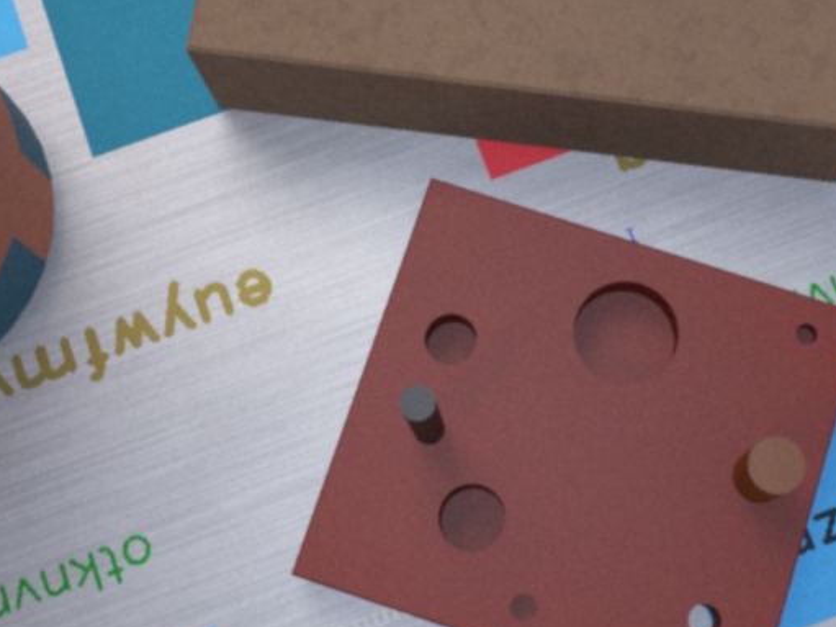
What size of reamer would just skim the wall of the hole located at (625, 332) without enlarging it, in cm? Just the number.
2

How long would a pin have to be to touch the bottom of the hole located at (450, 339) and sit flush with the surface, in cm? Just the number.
1

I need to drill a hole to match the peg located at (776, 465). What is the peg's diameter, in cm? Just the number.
1

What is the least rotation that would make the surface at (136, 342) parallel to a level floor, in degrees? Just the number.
0

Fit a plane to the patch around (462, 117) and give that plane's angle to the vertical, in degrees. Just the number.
0

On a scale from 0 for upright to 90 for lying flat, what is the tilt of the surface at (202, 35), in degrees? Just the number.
89

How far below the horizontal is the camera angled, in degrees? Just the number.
78

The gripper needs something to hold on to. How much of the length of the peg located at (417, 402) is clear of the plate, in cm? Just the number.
3

